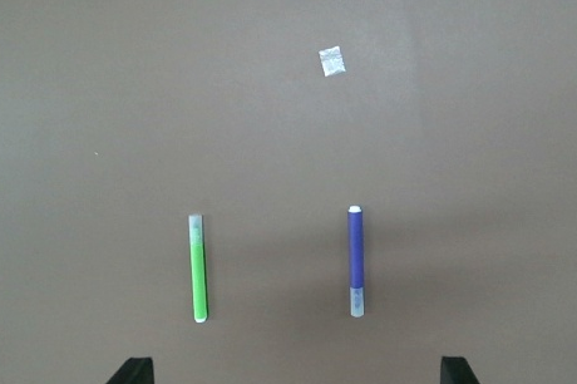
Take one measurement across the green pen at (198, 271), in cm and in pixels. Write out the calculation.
Physical size ≈ 13.2 cm
Opposite edges: (195, 215), (201, 321)
Size in the image = √((201 − 195)² + (321 − 215)²) = 106 px
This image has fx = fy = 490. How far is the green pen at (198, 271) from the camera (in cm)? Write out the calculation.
Distance = focal length × physical size / size in the image = 490 × 13.2 / 106 = 61.0 cm
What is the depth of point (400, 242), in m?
0.57
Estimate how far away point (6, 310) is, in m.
0.62
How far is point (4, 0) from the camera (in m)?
0.57
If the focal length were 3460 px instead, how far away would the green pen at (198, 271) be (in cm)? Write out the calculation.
Distance = focal length × physical size / size in the image = 3460 × 13.2 / 106 = 430.9 cm
